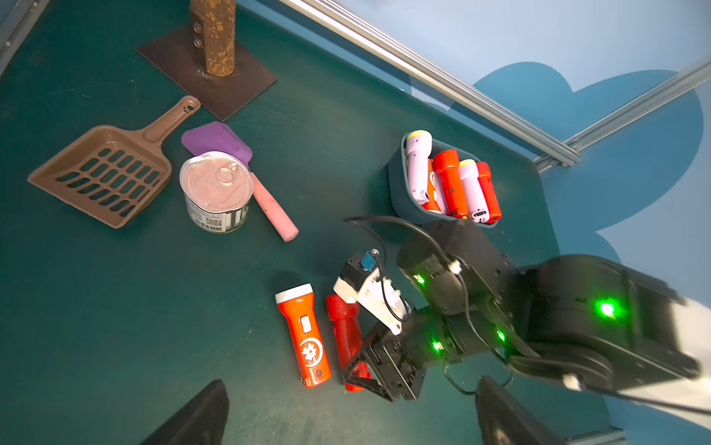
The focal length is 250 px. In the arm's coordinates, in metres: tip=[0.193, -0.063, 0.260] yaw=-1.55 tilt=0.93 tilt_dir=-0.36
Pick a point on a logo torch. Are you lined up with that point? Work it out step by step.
Logo torch: at (306, 335)
Spot straight below the gripper: (260, 351)
Error right in the image ≈ 0.046 m
Error up in the image ≈ 0.018 m
Image right, in the arm's axes = (cos(yaw), sin(yaw)) = (cos(-1.55), sin(-1.55)) = (0.021, -1.000)
Image up, in the arm's axes = (-sin(yaw), cos(yaw)) = (1.000, 0.021)
Move = error right * image right + error up * image up = 0.046 * (0.021, -1.000) + 0.018 * (1.000, 0.021) = (0.019, -0.046) m
Goal = tip + move = (0.193, -0.063) + (0.019, -0.046) = (0.212, -0.109) m
Distance to move = sqrt(0.019^2 + (-0.046)^2) = 0.050 m
Lined up (within 0.02 m)? 0.050 >= 0.02, so no
